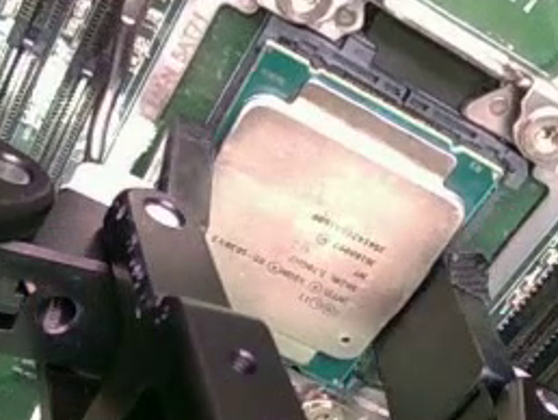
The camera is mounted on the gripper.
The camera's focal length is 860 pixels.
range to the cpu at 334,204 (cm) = 14.3
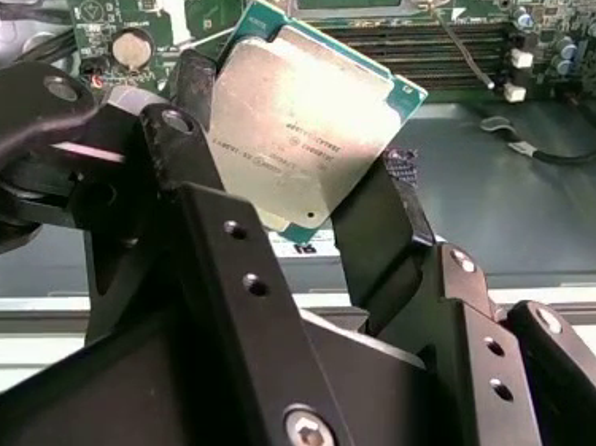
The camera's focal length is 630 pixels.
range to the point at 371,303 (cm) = 13.6
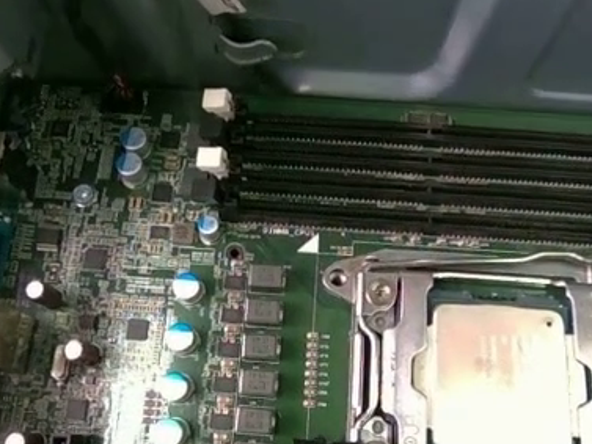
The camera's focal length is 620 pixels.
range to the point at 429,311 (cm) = 18.2
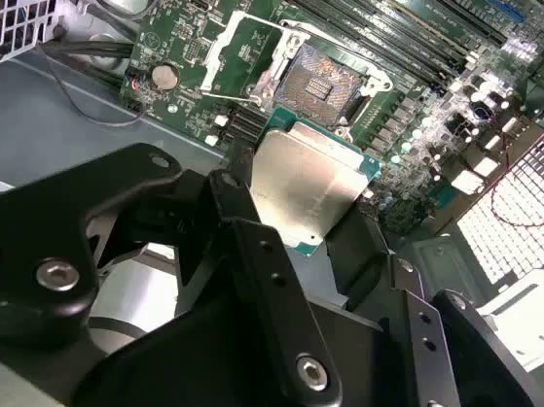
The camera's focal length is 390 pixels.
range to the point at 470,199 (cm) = 33.7
